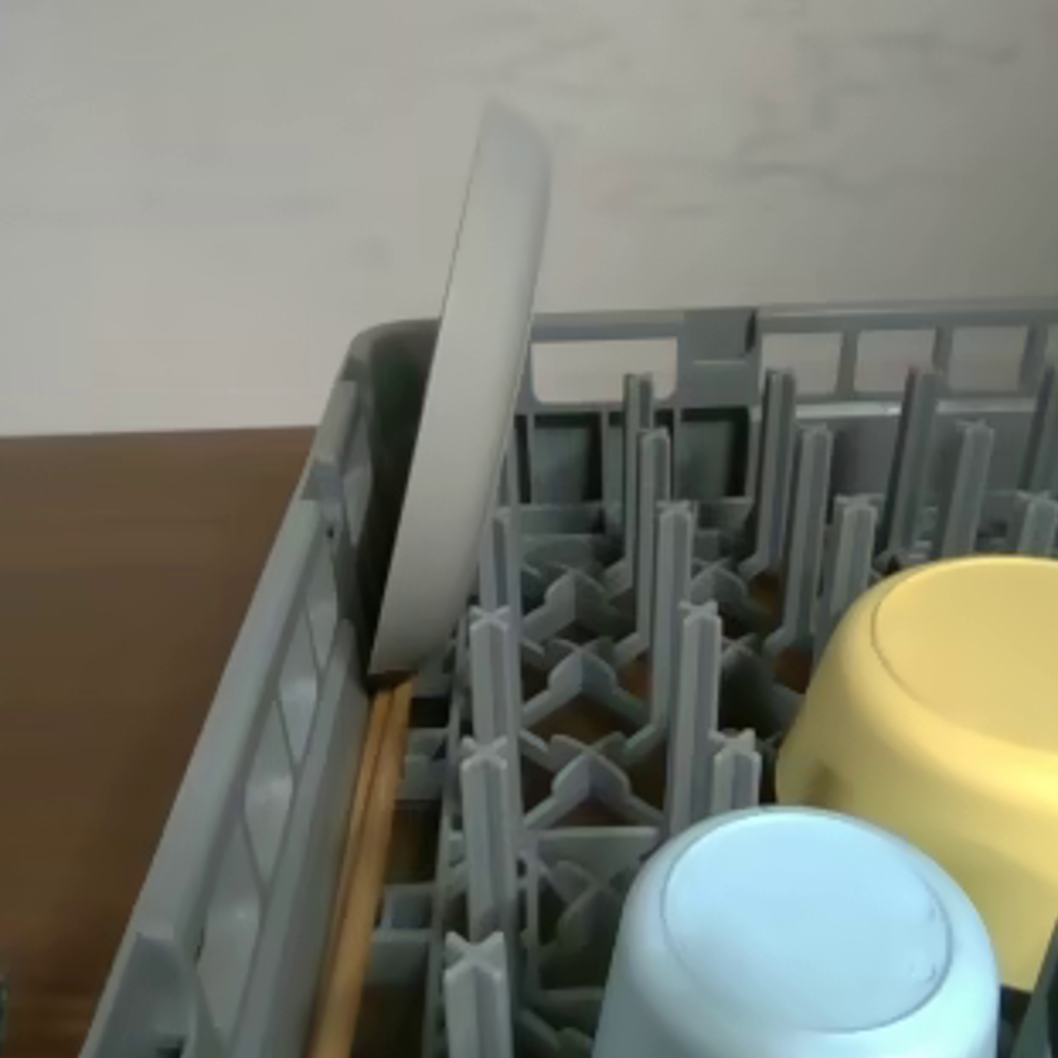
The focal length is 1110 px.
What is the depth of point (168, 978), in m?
0.184
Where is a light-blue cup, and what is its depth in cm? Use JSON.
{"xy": [804, 981], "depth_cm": 16.0}
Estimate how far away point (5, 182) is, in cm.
56.3
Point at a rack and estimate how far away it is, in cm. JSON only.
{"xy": [239, 858], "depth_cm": 22.5}
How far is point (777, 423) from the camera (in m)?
0.446
